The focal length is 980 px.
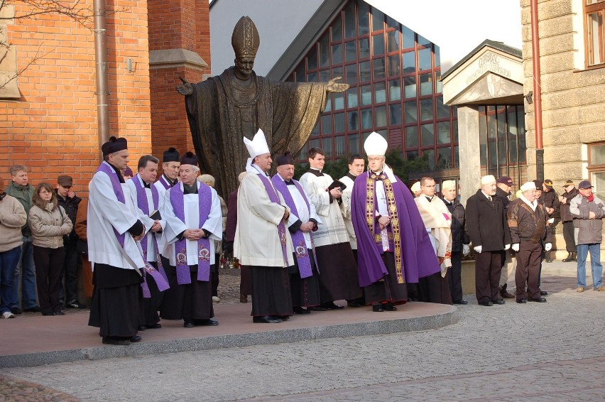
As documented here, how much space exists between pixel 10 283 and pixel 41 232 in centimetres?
74

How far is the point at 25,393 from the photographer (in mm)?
7125

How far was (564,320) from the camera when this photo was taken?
11078 millimetres

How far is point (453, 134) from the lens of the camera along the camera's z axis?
3644 cm

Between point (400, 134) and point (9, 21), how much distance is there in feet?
86.0

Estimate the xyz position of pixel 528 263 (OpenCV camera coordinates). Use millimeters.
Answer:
(3104, 853, 13477)

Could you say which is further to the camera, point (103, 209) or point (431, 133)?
point (431, 133)

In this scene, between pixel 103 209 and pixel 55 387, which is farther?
pixel 103 209

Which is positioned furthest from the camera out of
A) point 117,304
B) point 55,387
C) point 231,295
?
point 231,295

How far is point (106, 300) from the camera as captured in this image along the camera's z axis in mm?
9203

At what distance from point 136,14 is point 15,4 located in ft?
6.13

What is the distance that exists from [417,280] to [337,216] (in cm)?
128

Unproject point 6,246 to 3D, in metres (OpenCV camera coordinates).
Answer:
(-3.65, 0.56, 12.10)

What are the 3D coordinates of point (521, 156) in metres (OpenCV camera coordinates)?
(6.21, -1.26, 27.81)

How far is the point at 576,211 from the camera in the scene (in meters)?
15.3

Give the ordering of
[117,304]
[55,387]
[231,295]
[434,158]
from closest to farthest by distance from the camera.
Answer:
[55,387]
[117,304]
[231,295]
[434,158]

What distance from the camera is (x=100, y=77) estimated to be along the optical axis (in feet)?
46.8

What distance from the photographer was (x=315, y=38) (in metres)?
43.4

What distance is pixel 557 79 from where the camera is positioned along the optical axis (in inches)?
870

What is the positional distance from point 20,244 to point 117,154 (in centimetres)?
344

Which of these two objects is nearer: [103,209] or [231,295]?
[103,209]

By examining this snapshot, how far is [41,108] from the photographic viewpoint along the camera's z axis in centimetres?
1404

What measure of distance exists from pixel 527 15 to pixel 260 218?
14040 millimetres
